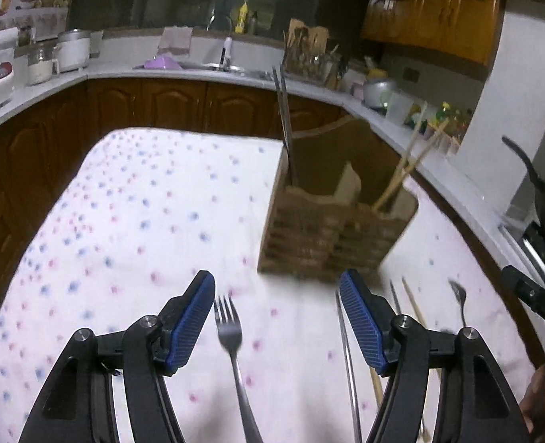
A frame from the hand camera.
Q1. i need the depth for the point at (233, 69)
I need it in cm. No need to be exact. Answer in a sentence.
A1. Relative to the camera, the point at (233, 69) sits at a depth of 134 cm.

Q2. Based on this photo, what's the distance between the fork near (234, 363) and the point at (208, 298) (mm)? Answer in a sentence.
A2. From the fork near (234, 363) to the point at (208, 298) it is 125 mm.

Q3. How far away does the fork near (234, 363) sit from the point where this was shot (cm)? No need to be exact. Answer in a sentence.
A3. The estimated depth of the fork near (234, 363) from the camera is 20 cm.

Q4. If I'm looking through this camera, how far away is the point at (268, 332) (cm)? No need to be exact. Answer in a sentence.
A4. The estimated depth of the point at (268, 332) from the camera is 23 cm.

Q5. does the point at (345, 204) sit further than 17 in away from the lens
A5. Nope

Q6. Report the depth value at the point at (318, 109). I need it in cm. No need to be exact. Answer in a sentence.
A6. The z-distance from the camera to the point at (318, 109) is 121 cm.

